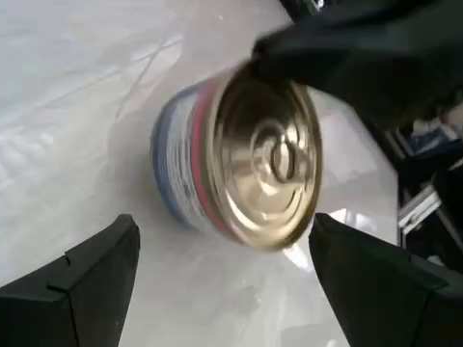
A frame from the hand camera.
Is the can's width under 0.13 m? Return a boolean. True
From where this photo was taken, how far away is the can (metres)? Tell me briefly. It's roughly 0.128 m from the lens.
